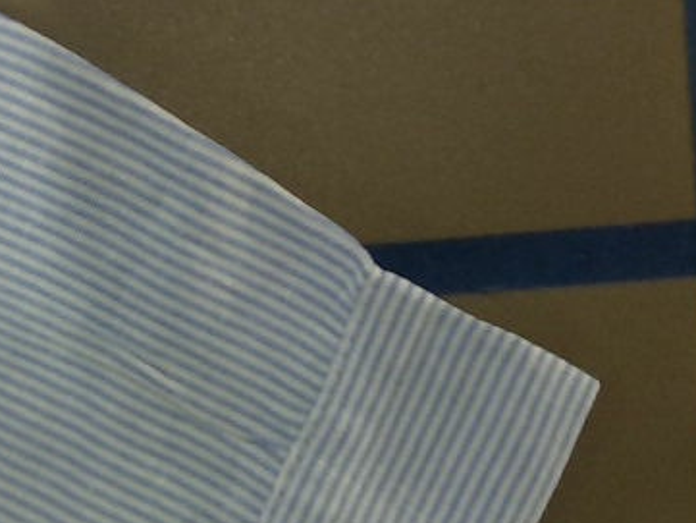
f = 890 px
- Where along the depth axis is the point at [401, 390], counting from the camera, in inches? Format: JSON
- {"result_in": 6.1}
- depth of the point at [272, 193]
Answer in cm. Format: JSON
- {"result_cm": 15.5}
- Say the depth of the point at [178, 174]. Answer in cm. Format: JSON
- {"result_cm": 15.5}
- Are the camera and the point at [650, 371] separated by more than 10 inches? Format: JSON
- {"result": false}
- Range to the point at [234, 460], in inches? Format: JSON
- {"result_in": 6.1}
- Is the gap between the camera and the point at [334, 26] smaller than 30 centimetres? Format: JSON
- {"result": true}
